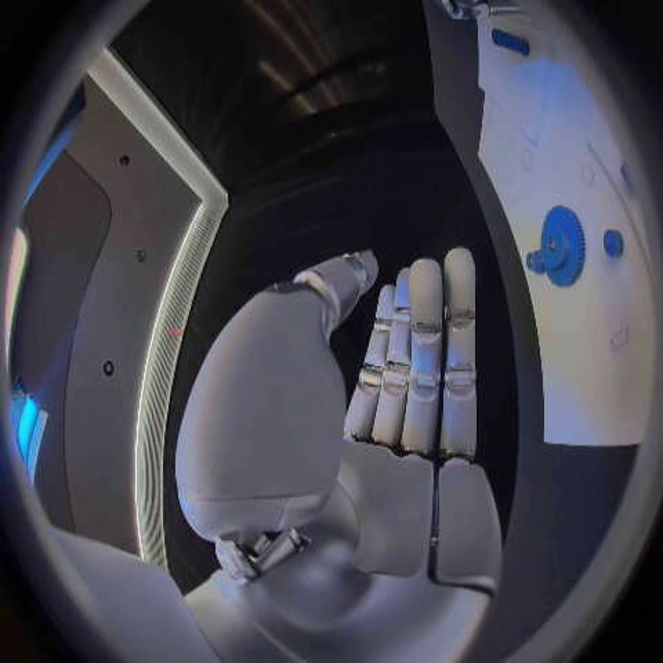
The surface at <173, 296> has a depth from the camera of 1.16 metres.
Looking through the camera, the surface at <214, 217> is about 1.39 metres away.
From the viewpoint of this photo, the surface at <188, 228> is 1.23 metres away.
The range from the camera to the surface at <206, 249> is 1.36 metres.
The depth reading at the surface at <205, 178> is 1.26 metres.
